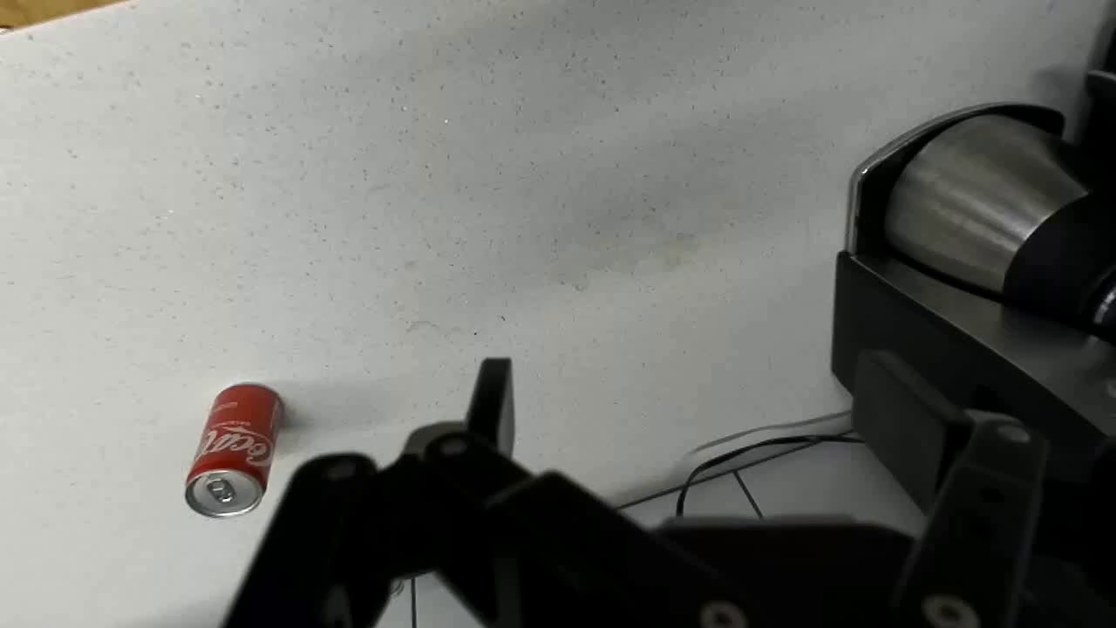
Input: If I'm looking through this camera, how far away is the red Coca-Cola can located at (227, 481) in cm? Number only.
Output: 48.4
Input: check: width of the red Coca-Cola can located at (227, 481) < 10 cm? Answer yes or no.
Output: yes
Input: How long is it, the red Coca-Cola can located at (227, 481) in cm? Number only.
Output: 11.3
